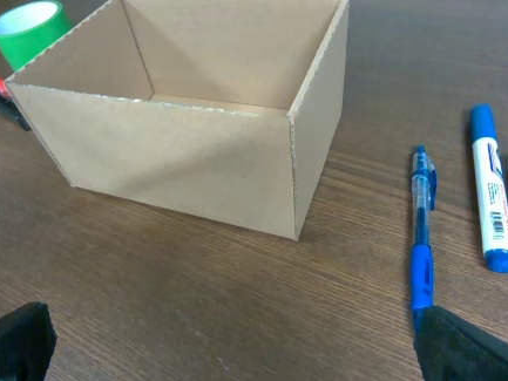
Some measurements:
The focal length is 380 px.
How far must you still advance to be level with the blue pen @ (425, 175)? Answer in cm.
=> Around 16.7 cm.
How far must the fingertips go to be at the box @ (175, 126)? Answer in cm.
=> Around 13.8 cm.
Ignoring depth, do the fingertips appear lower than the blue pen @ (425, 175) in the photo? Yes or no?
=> Yes.
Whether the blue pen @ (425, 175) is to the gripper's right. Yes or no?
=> Yes.
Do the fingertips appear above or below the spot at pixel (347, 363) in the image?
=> Above.
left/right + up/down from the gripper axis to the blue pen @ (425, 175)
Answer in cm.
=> 12.9 cm right; 3.3 cm down.
